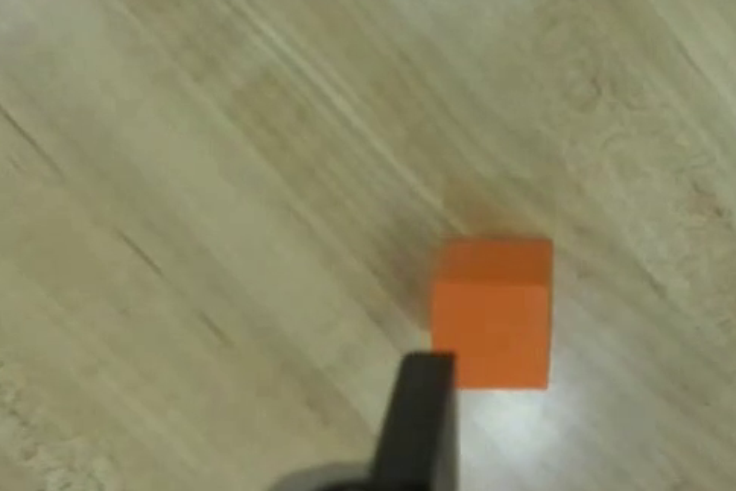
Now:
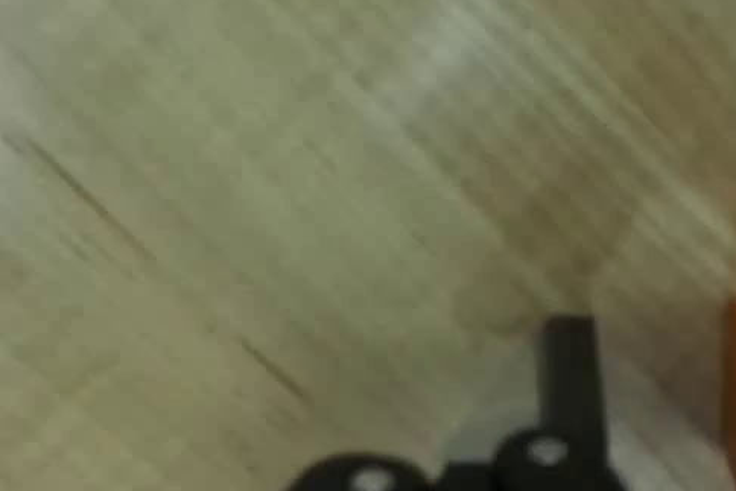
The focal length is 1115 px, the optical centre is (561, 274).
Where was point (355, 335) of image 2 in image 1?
[190, 234]
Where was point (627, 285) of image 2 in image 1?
[363, 219]
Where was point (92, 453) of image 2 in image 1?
[22, 292]
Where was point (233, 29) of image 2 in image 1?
[116, 39]
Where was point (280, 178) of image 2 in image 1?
[144, 133]
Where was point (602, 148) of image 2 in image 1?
[347, 132]
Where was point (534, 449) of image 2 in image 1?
on the gripper
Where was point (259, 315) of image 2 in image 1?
[129, 216]
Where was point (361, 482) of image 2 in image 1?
on the gripper
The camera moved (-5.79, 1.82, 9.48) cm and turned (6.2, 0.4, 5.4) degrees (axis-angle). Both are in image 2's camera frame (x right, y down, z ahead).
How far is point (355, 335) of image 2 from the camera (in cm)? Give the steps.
In image 1: (190, 234)
Lens distortion: small
Without the rotation = (190, 234) rotated by (-6.2, -0.4, -5.4) degrees = (184, 390)
Shift in x = 184 - 355 = -171 px
Pixels from centre = 184 - 561 = -377 px
Depth = (focal length * move right - pixels from centre * move ahead) / shift = (1115 * (-5.79) - (-377) * 9.48) / (-171) = (-6455.85 - (-3573.96)) / (-171) = -2881.89 / (-171) = 16.9 cm
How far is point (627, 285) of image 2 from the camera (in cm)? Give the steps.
In image 1: (363, 219)
Lens distortion: small
Without the rotation = (363, 219) rotated by (-6.2, -0.4, -5.4) degrees = (356, 359)
Shift in x = 356 - 627 = -271 px
Pixels from centre = 356 - 561 = -205 px
Depth = (focal length * move right - pixels from centre * move ahead) / shift = (1115 * (-5.79) - (-205) * 9.48) / (-271) = (-6455.85 - (-1943.4)) / (-271) = -4512.45 / (-271) = 16.7 cm
